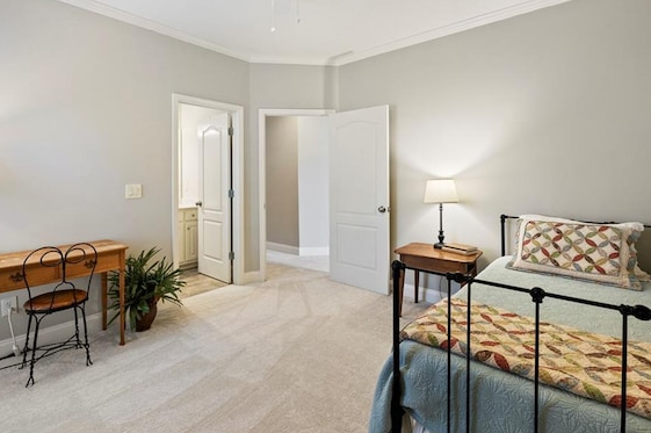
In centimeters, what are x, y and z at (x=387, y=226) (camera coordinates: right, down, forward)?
(70, 12, 394)

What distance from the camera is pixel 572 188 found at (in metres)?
2.97

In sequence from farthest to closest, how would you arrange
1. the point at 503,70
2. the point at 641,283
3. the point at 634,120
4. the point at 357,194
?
1. the point at 357,194
2. the point at 503,70
3. the point at 634,120
4. the point at 641,283

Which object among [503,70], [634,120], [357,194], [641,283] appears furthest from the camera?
[357,194]

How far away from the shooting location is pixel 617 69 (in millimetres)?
2767

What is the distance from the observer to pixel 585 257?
239cm

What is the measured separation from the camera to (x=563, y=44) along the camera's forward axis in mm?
2982

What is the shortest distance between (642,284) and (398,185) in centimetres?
228

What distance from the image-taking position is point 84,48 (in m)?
2.91

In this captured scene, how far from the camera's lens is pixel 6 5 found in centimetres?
251

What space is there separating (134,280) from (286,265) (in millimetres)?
2843

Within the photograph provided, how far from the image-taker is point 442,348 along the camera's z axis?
140 cm

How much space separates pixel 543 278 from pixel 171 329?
303 cm

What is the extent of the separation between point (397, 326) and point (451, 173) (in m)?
2.56

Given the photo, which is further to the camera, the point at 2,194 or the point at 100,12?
the point at 100,12

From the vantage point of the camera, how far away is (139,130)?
330cm

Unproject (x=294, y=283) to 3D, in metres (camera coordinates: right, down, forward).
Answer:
(-0.41, 0.88, 4.51)

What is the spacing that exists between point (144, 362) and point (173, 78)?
2735 mm

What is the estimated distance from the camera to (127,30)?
318 centimetres

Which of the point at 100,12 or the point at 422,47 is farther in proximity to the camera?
the point at 422,47

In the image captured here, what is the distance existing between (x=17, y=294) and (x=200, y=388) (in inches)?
66.5

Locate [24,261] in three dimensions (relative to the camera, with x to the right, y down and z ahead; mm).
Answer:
(-1984, 300, 2236)

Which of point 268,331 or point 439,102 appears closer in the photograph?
point 268,331
